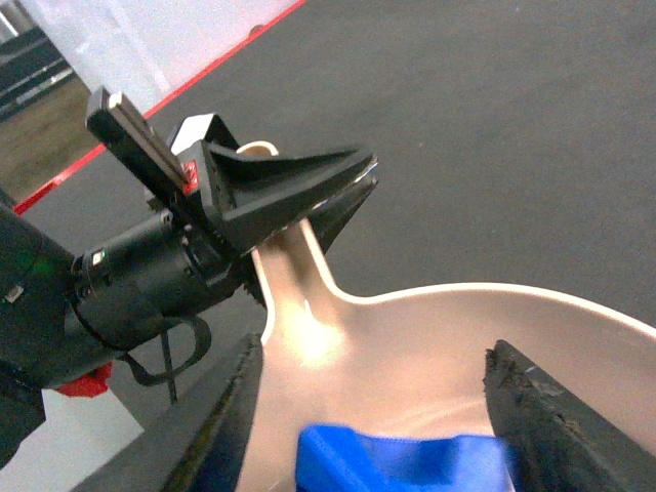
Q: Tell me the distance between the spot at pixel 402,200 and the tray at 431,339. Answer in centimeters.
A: 33.6
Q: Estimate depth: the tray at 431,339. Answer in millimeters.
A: 173
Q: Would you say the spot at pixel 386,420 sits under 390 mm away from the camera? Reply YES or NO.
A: YES
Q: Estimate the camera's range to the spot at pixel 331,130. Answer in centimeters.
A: 64.8
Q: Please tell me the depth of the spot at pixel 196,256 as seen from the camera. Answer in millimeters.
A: 191
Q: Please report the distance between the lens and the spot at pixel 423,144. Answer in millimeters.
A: 554
